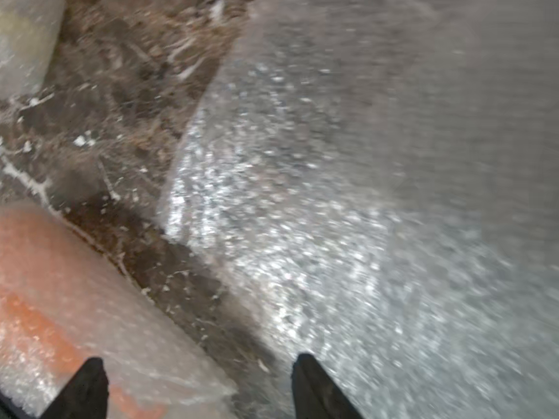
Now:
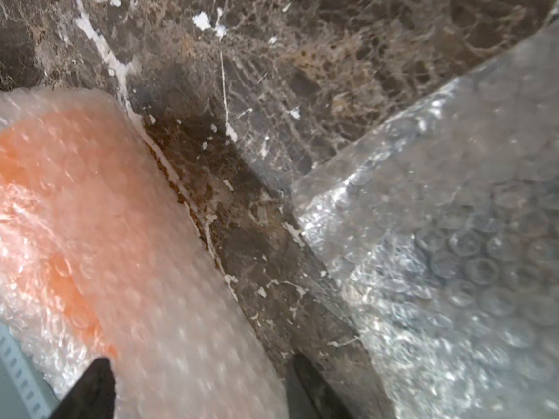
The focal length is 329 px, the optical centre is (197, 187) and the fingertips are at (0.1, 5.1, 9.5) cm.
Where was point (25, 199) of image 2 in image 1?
out of view
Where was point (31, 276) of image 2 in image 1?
out of view
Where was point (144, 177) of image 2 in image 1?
[64, 239]
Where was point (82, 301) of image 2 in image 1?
[33, 313]
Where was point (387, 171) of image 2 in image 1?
[188, 176]
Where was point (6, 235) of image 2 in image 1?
out of view
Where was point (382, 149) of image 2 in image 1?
[181, 165]
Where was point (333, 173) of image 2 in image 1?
[167, 191]
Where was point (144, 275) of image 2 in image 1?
[68, 292]
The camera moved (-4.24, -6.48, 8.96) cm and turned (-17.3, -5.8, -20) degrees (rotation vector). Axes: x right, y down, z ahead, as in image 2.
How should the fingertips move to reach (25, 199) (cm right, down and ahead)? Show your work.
Same point in image 1: out of view, so can't triangulate
Depth ~ 13.0 cm
Right of the camera = (x - centre x) * depth / focal length = (25 - 197) * 13.0 / 329 = -6.8 cm
Down from the camera = (y - centre y) * depth / focal length = (199 - 187) * 13.0 / 329 = 0.5 cm
From the fingertips = (right, down, depth) - fingertips = (-6.8, 0.5, 13.0) - (0.1, 5.1, 9.5) = (-6.9, -4.6, 3.5) cm
If I closed now, would that point be between the fingertips? no
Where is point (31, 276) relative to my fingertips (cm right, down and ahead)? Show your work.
Same point in image 1: out of view, so can't triangulate
Depth ~ 12.8 cm
Right of the camera ~ -6.5 cm
Down from the camera ~ 3.2 cm
From the fingertips = (right, down, depth) - fingertips = (-6.5, 3.2, 12.8) - (0.1, 5.1, 9.5) = (-6.6, -1.9, 3.3) cm
If I closed now, would that point be between the fingertips? no
